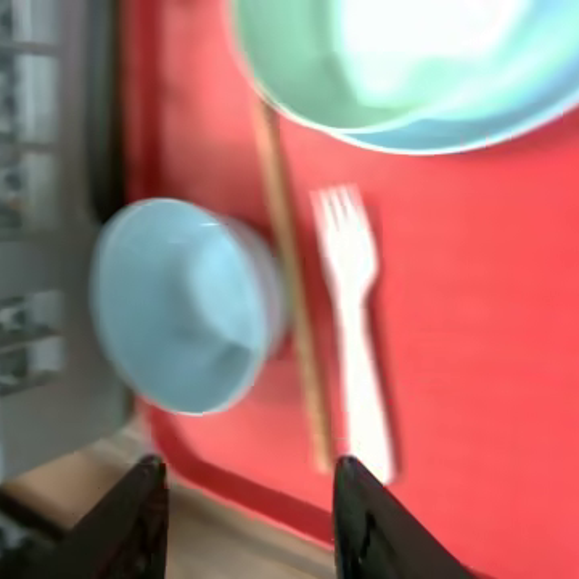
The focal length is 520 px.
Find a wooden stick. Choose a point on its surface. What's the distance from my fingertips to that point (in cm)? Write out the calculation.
Where the fingertips would meet: at (247, 479), depth ≈ 9.5 cm
Wooden stick: at (266, 121), depth ≈ 27.7 cm
Forward = object depth - fingertip depth = 27.7 - 9.5 = 18.2 cm
Right of the fingertips ≈ 0.9 cm
Down from the fingertips ≈ -12.3 cm
Distance = sqrt(forward^2 + right^2 + down^2) = sqrt(18.2^2 + 0.9^2 + (-12.3)^2) = 22.0 cm
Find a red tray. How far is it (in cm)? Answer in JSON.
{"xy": [570, 304], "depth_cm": 21.9}
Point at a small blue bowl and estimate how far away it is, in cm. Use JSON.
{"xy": [187, 288], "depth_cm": 33.2}
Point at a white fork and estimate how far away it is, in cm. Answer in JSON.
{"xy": [344, 240], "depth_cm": 26.5}
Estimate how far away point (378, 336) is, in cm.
27.0
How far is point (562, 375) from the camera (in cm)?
22.6
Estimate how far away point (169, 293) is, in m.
0.333
